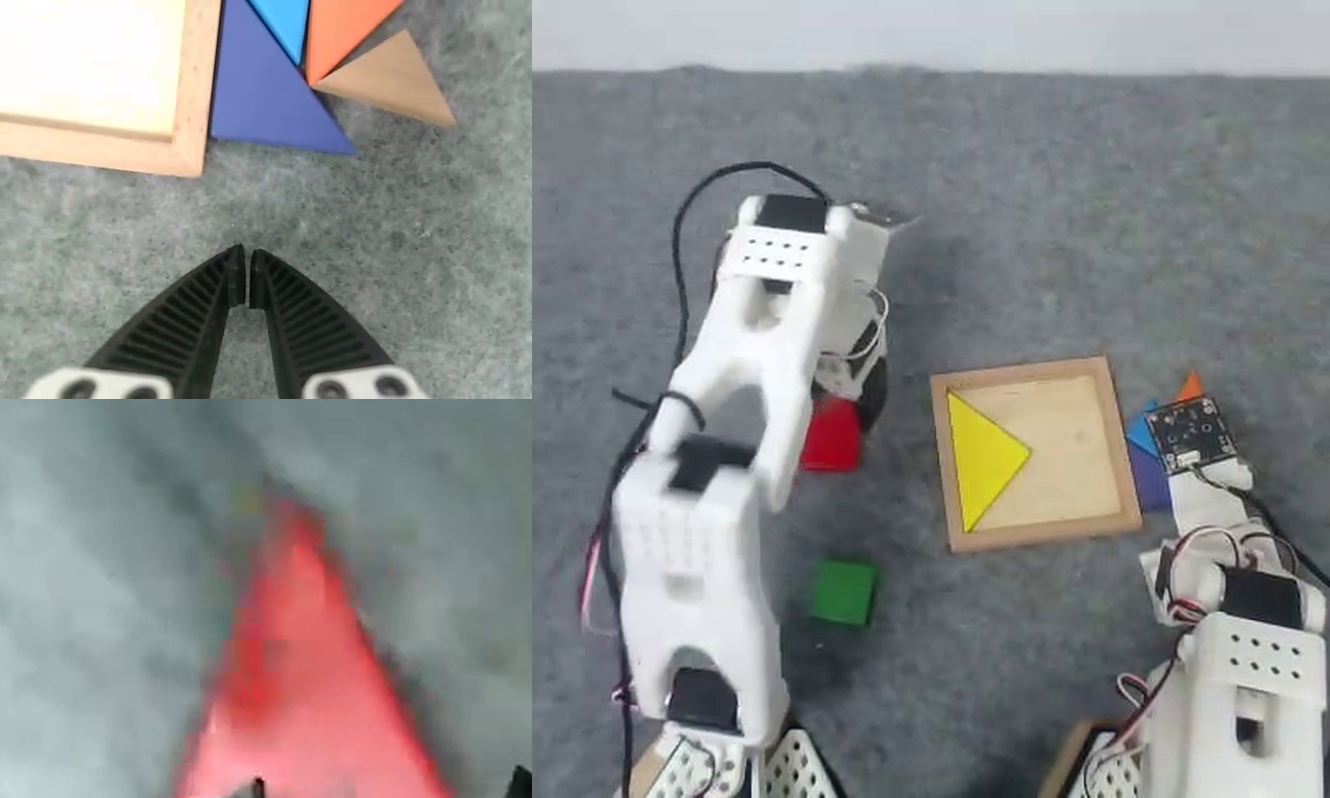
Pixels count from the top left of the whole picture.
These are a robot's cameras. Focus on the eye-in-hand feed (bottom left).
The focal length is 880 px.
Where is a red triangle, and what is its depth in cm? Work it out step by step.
Pixel: (308, 734)
Opposite edges: (175, 784), (390, 680)
Size in the image = √((390 − 175)² + (784 − 680)²) = 239 px
Real size ≈ 3.8 cm
Depth = focal length × real size ÷ size in the image = 880 × 3.8 ÷ 239 = 14.0 cm
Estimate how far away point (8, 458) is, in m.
0.103
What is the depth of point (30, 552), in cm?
11.1
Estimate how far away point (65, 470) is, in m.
0.105
